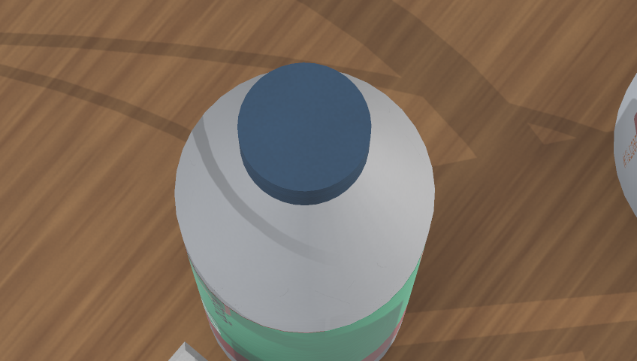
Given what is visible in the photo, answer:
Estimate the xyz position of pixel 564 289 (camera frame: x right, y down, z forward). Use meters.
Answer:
(0.081, 0.036, 0.576)

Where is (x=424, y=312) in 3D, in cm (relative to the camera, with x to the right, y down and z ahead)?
(3.5, 4.3, 57.4)

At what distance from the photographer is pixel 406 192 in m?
0.431

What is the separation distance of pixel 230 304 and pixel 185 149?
0.042 m

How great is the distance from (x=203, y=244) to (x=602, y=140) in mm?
201

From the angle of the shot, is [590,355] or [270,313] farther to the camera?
[590,355]

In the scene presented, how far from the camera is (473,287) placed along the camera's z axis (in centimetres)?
57.6

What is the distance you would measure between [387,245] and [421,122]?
0.166 metres

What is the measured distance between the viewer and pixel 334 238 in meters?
0.417

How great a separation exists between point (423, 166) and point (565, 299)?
5.90 inches

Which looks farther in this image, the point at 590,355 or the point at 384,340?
the point at 590,355

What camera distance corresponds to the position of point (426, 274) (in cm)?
57.7

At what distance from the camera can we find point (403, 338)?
572 millimetres

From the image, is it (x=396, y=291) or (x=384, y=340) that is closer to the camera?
(x=396, y=291)

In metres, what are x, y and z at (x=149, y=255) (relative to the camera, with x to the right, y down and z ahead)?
(-0.056, 0.025, 0.578)

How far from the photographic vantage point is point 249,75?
594 mm

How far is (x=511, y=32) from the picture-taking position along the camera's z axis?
599 mm

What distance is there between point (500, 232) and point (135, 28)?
0.143m

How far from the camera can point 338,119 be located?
390 mm

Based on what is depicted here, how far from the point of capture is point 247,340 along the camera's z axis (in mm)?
492

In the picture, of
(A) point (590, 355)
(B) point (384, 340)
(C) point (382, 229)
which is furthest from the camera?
(A) point (590, 355)

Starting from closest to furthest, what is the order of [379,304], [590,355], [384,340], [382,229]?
[382,229], [379,304], [384,340], [590,355]

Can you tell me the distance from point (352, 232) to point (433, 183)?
0.037 m
